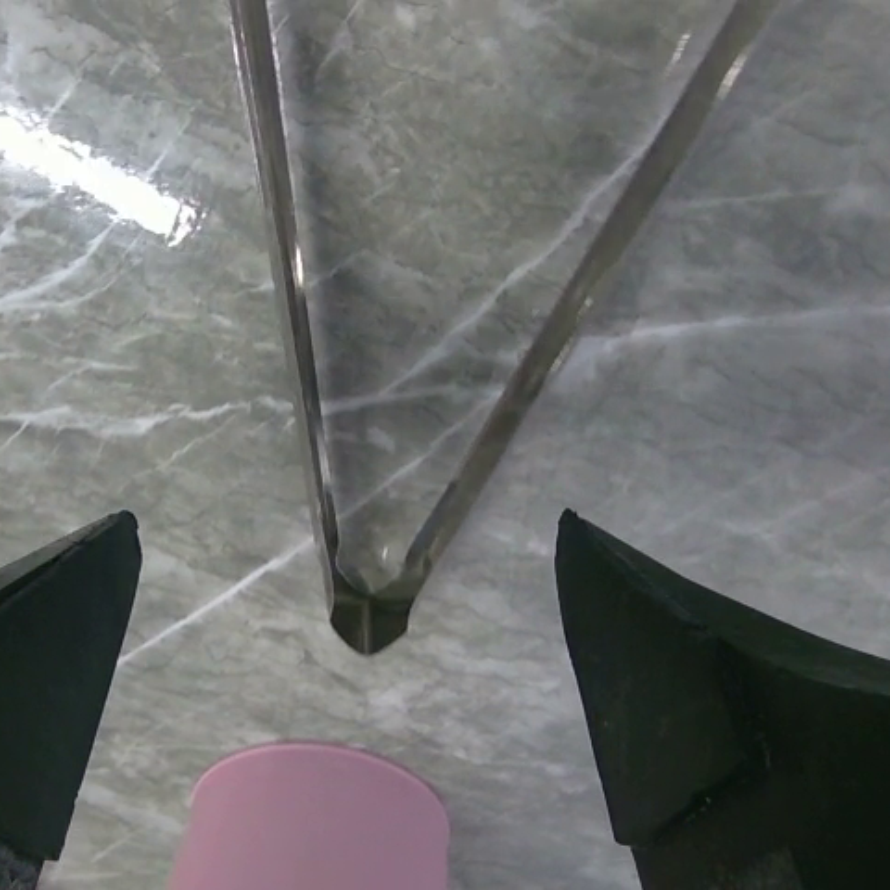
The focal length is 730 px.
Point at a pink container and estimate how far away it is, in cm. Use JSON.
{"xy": [293, 814], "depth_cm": 24.6}
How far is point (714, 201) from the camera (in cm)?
15.9
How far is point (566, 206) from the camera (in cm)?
16.3
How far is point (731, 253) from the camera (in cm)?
16.5
